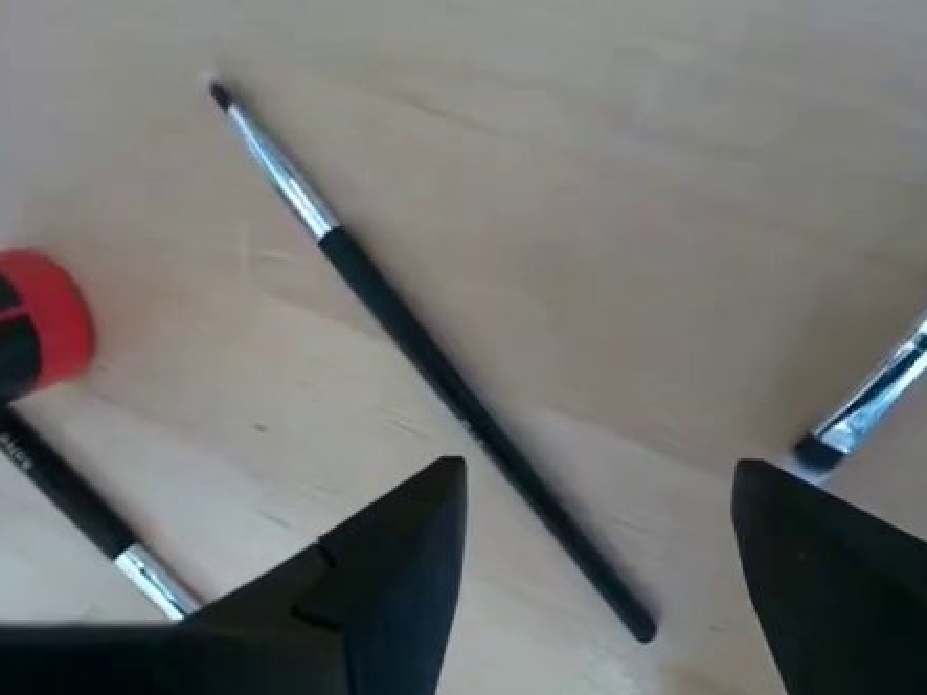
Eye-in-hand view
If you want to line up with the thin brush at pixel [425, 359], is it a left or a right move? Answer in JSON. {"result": "left"}
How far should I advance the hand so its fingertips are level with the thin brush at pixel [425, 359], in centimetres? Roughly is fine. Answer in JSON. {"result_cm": 3}
